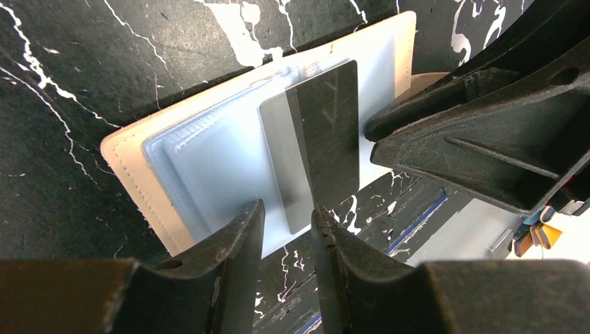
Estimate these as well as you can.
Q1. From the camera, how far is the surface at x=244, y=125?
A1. 125 mm

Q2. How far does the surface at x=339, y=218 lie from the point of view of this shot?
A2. 218 mm

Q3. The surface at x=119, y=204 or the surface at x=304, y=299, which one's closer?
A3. The surface at x=119, y=204

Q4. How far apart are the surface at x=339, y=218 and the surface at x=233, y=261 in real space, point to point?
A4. 152 mm

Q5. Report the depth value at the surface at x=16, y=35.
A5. 79 mm

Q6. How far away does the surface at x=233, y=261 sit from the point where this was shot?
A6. 76 mm

